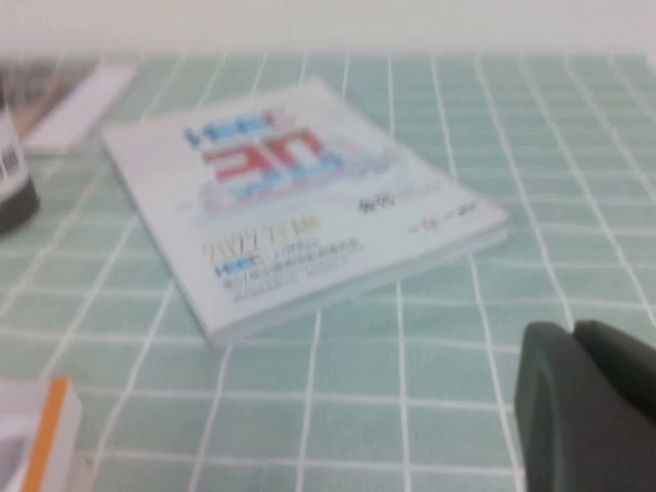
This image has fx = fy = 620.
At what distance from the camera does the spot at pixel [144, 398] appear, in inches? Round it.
It's about 12 inches away.
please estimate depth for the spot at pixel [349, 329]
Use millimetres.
It's 350 millimetres away.
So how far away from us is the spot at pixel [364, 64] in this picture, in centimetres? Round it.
Around 70 centimetres.
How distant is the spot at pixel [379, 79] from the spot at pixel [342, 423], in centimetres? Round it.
Around 46 centimetres.
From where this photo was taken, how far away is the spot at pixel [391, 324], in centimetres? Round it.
Around 35 centimetres.
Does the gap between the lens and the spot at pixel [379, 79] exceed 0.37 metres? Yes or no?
Yes
